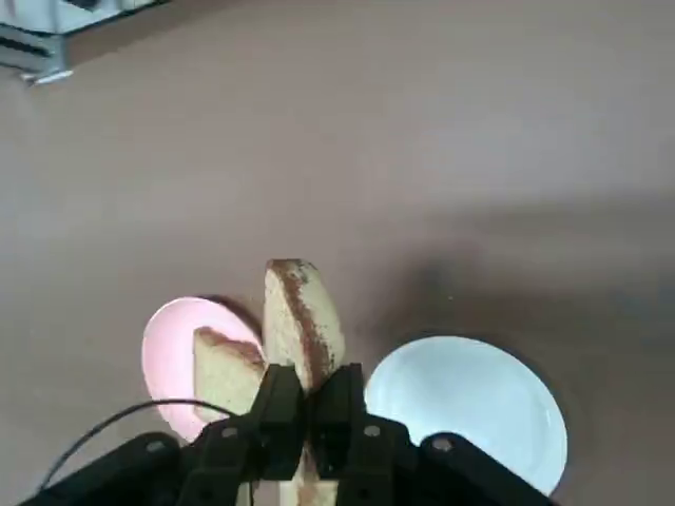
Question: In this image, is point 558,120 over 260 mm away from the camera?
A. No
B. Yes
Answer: B.

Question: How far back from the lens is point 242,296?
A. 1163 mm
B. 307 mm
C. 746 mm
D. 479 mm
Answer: D.

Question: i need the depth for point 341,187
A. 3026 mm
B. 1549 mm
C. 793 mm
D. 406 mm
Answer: D.

